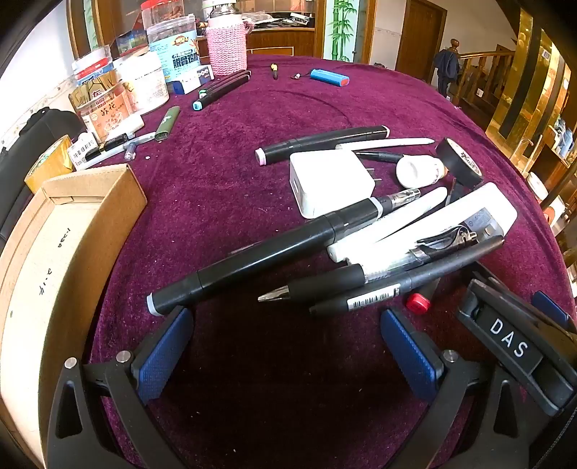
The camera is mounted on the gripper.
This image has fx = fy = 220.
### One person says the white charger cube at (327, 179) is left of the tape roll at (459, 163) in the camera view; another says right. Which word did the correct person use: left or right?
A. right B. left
B

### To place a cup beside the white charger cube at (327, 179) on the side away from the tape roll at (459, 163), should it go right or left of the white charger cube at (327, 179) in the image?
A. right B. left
B

